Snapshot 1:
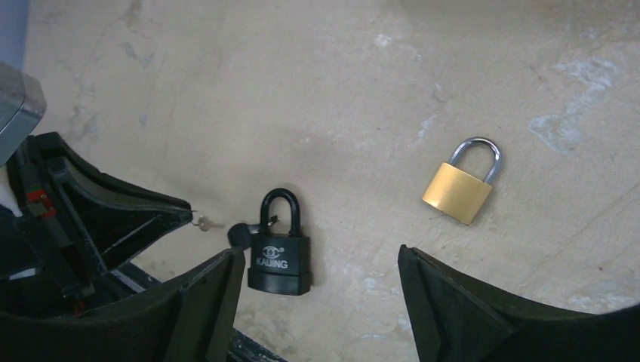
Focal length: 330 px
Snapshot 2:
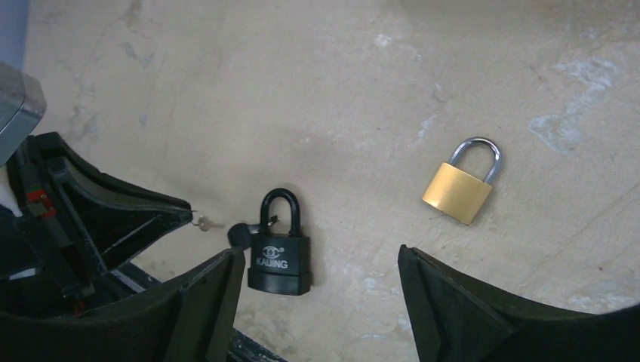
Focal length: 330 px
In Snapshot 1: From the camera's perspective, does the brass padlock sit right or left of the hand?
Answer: right
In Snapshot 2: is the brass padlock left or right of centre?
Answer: right
